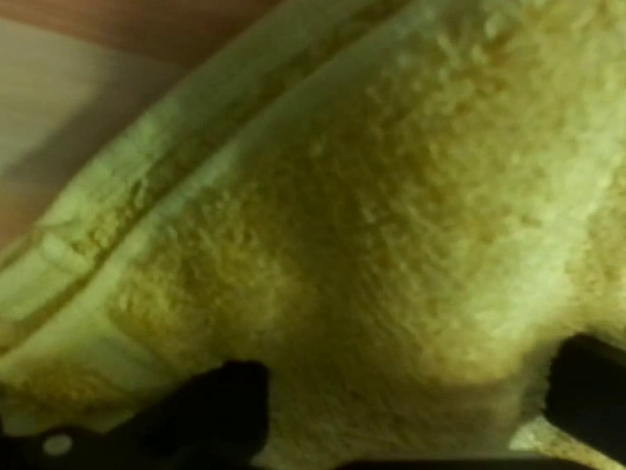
Can you measure the spot at (x=198, y=277) to the cloth located at (x=442, y=228)? Report lengths in centimeters. Format: JSON -> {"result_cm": 4.7}
Check which of the spot at (x=617, y=346) and the cloth located at (x=442, y=228) is farther from the camera. Format: JSON -> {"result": "spot at (x=617, y=346)"}
Could you tell me how far apart the spot at (x=400, y=391) and the spot at (x=376, y=337) really are? Report lengths in centimeters. Format: JSON -> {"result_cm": 1.5}
Say how far the spot at (x=353, y=28) is from the spot at (x=489, y=241). Report lengths in centimeters. Format: JSON -> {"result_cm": 4.5}
